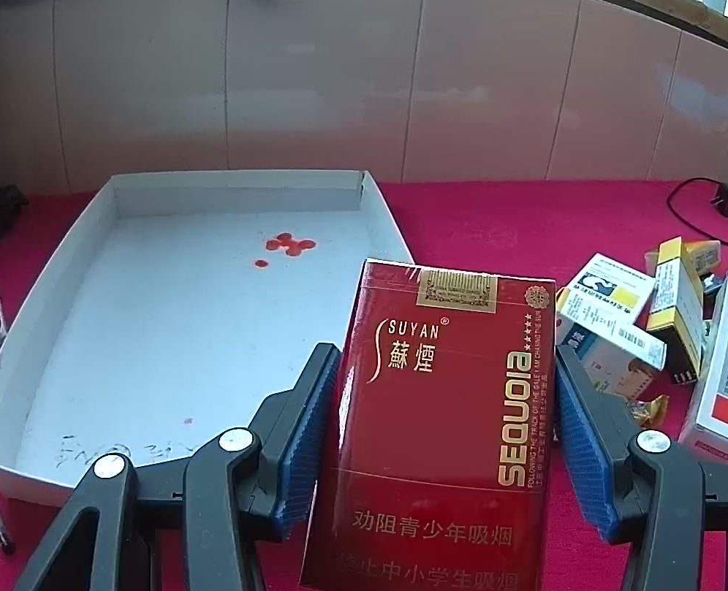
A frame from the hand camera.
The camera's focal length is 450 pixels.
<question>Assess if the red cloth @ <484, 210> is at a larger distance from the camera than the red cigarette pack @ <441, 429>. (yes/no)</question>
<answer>yes</answer>
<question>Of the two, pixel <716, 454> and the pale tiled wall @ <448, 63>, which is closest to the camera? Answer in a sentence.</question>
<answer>From the camera's viewpoint, the closer of pixel <716, 454> and the pale tiled wall @ <448, 63> is pixel <716, 454>.</answer>
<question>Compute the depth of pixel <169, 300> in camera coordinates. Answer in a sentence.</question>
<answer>The estimated depth of pixel <169, 300> from the camera is 30.5 centimetres.</answer>
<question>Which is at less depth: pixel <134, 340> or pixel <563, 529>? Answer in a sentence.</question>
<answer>Of pixel <134, 340> and pixel <563, 529>, the shallower in depth is pixel <563, 529>.</answer>
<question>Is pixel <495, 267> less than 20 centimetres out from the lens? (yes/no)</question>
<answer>no</answer>
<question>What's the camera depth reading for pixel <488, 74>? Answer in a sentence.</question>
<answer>The range from the camera to pixel <488, 74> is 44.8 centimetres.</answer>
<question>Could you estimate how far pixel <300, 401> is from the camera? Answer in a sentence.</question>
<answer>Seen from the camera, pixel <300, 401> lies at a depth of 9.6 centimetres.</answer>
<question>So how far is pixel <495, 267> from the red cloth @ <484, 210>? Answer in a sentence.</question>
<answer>The real-world distance between pixel <495, 267> and the red cloth @ <484, 210> is approximately 11.1 centimetres.</answer>
